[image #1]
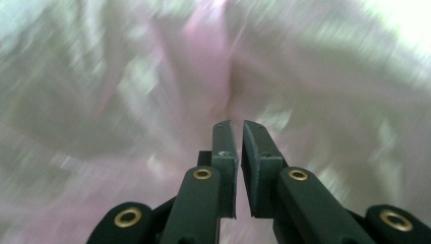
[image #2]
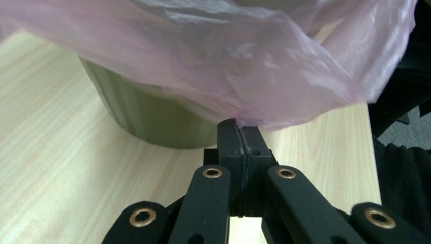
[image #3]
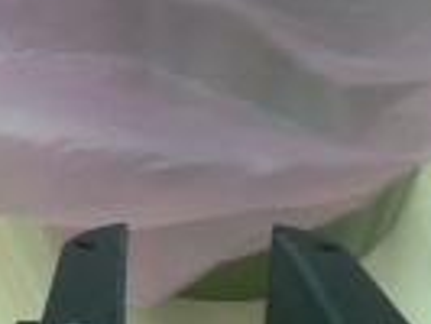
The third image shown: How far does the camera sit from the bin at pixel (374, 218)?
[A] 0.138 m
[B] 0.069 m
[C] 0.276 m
C
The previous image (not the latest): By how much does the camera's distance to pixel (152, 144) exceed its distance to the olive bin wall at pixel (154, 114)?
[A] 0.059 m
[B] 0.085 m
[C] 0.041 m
C
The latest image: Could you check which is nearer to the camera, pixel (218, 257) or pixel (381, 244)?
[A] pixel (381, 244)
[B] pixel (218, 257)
B
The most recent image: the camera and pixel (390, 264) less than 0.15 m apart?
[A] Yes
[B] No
B
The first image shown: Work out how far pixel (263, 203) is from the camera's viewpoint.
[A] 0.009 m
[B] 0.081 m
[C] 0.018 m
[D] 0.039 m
B
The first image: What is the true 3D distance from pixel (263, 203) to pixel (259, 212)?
0.004 m
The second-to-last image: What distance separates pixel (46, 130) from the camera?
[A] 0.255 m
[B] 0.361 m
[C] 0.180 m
C
